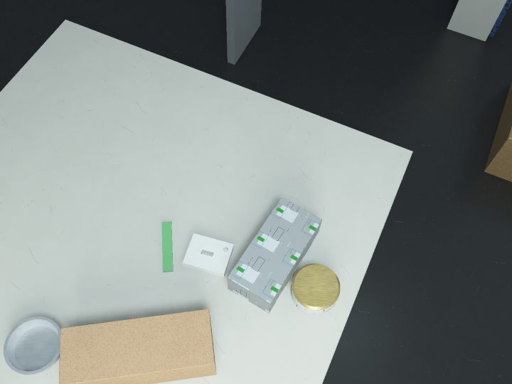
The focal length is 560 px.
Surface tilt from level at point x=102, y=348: 0°
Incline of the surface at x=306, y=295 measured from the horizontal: 0°
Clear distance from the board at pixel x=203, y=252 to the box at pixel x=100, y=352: 8.7 centimeters
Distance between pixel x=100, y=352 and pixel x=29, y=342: 16.0 centimeters
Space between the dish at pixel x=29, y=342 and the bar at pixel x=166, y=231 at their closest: 19.4 centimeters
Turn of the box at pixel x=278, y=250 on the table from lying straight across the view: 59°
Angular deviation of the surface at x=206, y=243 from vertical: 90°
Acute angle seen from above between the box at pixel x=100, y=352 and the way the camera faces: 79°
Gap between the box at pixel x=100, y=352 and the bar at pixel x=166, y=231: 10.3 centimeters
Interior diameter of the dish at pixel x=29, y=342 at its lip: 8.5 centimeters
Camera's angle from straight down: 30°
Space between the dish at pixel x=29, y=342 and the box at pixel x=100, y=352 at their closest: 1.0 centimeters
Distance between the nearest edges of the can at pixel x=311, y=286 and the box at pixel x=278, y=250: 0.6 centimeters
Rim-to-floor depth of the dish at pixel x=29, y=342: 2.2 centimeters
